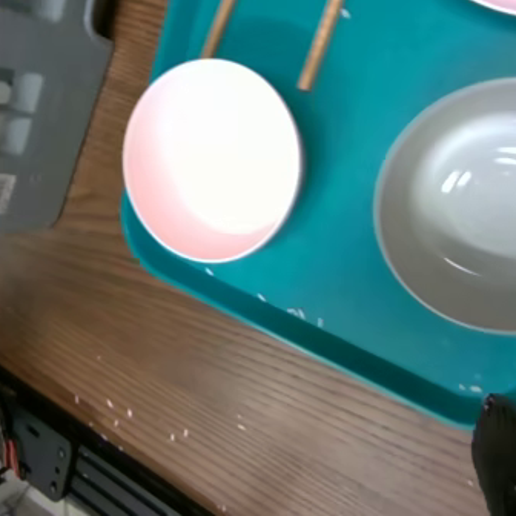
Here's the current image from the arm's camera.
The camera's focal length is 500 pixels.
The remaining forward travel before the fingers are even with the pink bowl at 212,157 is 244 millimetres.
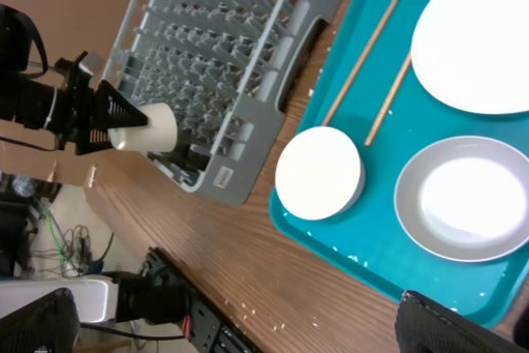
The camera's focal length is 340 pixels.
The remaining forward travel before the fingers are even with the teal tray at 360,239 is 283 millimetres.
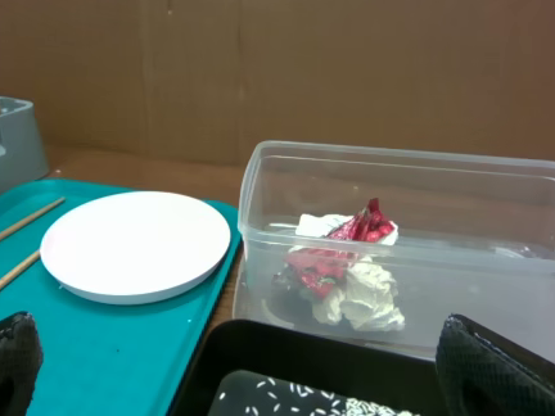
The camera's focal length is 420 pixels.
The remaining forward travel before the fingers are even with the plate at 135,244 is 296 millimetres.
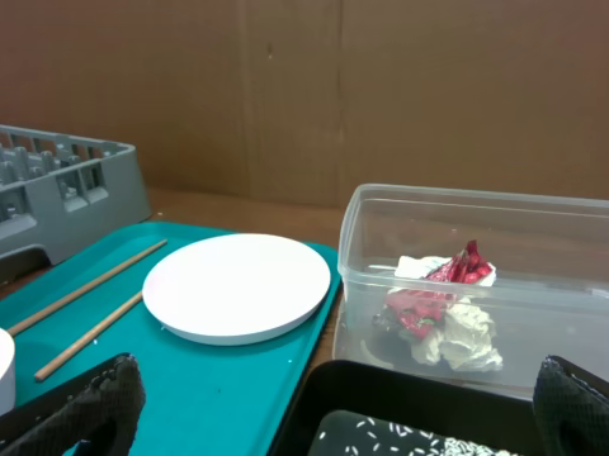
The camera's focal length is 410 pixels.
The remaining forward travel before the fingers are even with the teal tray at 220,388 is 165 millimetres.
